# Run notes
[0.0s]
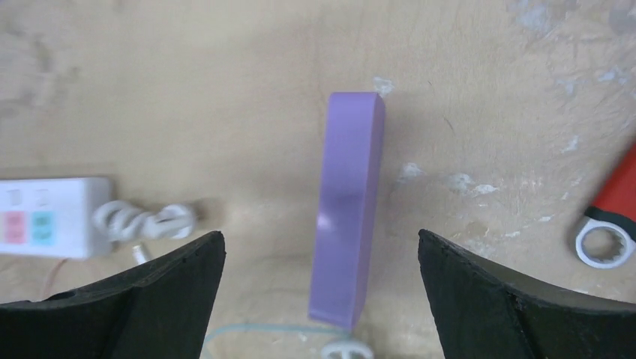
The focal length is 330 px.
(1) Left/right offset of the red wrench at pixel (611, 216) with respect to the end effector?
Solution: 0.178m right.
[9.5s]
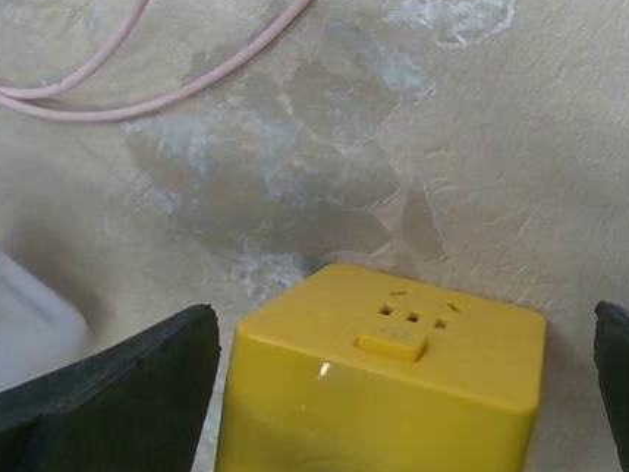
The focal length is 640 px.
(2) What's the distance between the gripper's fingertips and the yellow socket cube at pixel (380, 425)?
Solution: 0.036m.
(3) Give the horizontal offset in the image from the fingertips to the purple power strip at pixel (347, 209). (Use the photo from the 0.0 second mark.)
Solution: 0.017m right.
